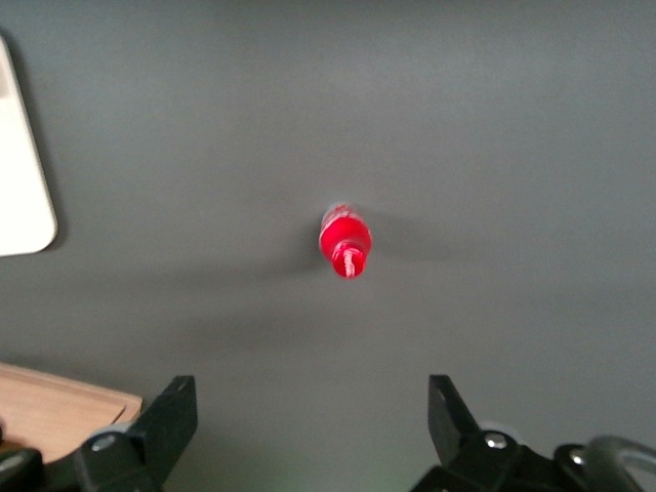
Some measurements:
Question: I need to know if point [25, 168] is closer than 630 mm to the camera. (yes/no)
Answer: Yes

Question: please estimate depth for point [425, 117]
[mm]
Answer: 471

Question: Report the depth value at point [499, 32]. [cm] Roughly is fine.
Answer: 45

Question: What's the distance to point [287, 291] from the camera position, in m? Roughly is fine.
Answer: 0.52

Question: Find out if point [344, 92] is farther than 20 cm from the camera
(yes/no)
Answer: Yes

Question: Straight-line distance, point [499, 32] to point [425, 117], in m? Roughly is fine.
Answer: 0.12

